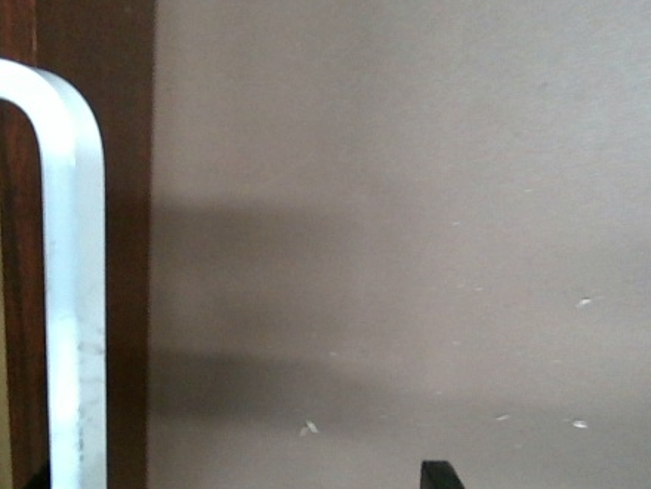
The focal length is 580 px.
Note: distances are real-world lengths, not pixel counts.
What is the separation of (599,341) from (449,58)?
0.437 ft

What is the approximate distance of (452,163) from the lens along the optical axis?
0.245 meters

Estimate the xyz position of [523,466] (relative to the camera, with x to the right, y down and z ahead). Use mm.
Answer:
(88, 99, 258)

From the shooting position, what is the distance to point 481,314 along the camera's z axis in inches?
9.90

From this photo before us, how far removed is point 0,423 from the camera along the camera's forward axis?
0.153m

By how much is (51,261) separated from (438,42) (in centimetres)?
18.1

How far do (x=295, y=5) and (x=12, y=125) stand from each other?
0.140 metres

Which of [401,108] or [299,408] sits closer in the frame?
[401,108]

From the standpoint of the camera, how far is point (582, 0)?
0.754 ft

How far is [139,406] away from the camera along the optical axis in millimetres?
263

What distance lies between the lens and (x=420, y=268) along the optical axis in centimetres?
25.3

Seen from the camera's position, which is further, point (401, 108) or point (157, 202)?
point (157, 202)

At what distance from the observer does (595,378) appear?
24.8 cm

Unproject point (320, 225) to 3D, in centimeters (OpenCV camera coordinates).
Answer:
(-0.3, -0.8, 25.7)

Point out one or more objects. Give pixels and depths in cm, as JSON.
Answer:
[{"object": "handle", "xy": [76, 328], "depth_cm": 11.9}]

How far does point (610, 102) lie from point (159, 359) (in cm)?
22.8

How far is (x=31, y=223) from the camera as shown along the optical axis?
0.147 m
